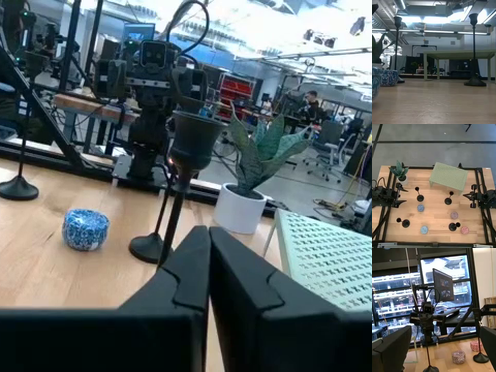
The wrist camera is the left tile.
Q1. how far forward must the claw go to be level with the far-middle holder at pixel (147, 248)
I need it in mm. Format: JSON
A1. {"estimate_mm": 335}

Q2. image from the wrist: is it up or down to get on the far-middle holder at pixel (147, 248)
Format: JSON
A2. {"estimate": "down"}

Q3. What side-to-side motion aligns the claw with the far-middle holder at pixel (147, 248) (mm)? Format: JSON Count right as positive.
A3. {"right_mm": -59}

